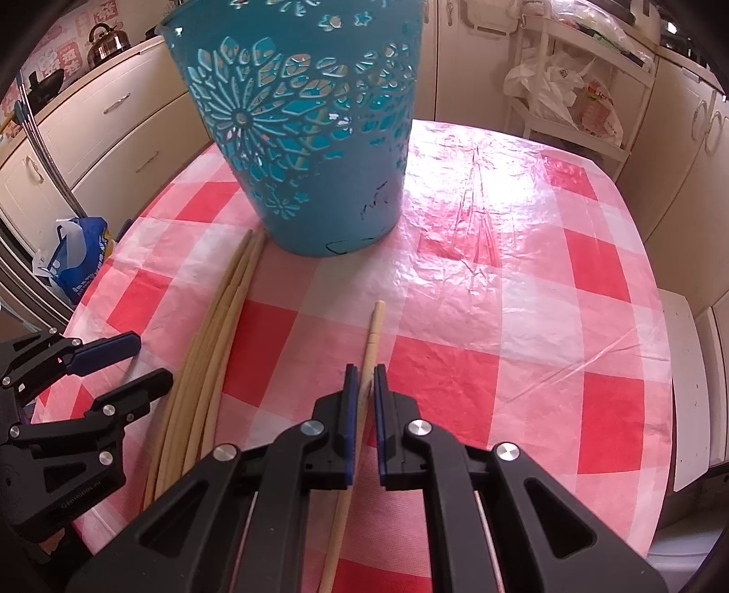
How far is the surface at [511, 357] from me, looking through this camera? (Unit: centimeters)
Approximately 12.9 centimeters.
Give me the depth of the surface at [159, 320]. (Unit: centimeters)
Approximately 15.5 centimeters.
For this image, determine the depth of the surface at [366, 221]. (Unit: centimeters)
Approximately 15.4 centimeters.
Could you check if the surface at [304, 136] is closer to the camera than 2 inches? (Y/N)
N.
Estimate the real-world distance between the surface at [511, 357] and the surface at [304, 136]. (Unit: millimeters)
Approximately 141 millimeters.
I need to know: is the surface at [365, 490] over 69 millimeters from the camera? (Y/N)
Y.
